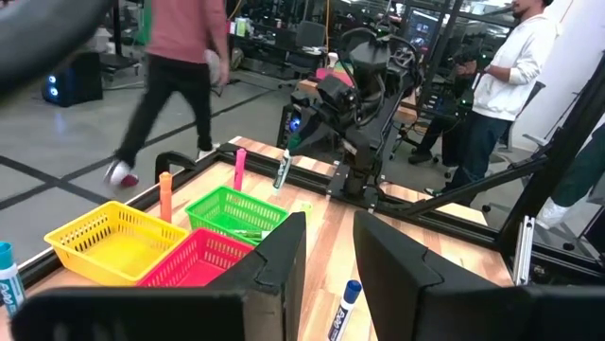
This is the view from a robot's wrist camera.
Nearer to camera: the point at [110, 253], or the point at [142, 40]? -> The point at [110, 253]
What's the z-distance of the point at [368, 299] from the camera? -> About 0.1m
Can you tell how far the point at [25, 217] is from the camera? -> About 1.6m
Tell me if the point at [296, 187] is nearer to the camera than 1.8m. Write 1 for yes and 0 for no. -> 1
